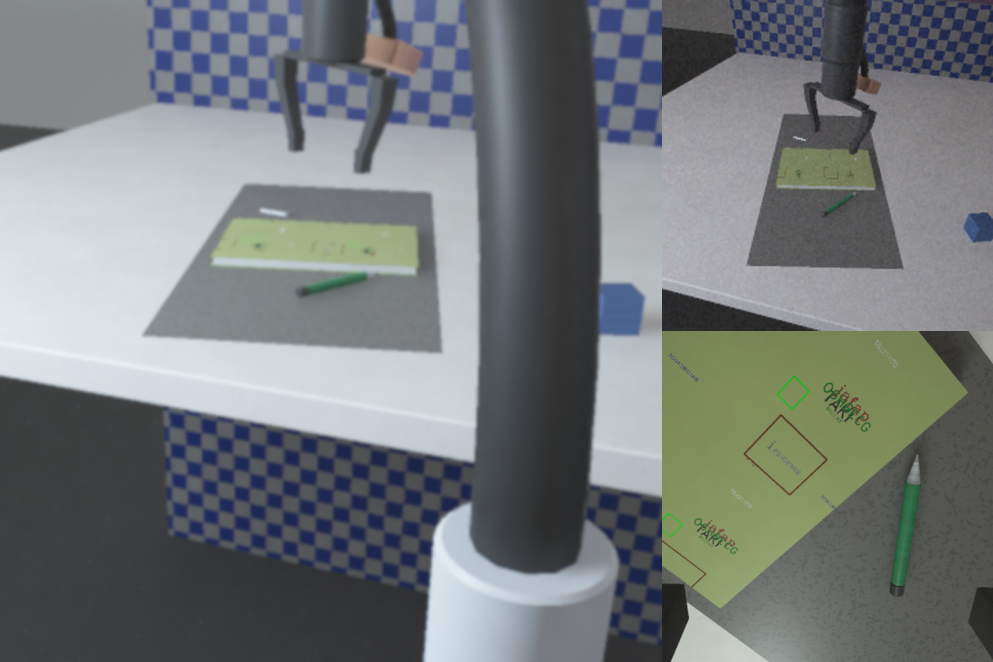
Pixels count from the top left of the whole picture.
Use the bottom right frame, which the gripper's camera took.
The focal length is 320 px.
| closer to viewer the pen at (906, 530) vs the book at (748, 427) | the book |
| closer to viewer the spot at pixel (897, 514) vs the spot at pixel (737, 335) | the spot at pixel (737, 335) |
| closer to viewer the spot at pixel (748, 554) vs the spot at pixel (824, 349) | the spot at pixel (824, 349) |
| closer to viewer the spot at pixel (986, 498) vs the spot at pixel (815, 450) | the spot at pixel (815, 450) |
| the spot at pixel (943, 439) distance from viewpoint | 7 inches |
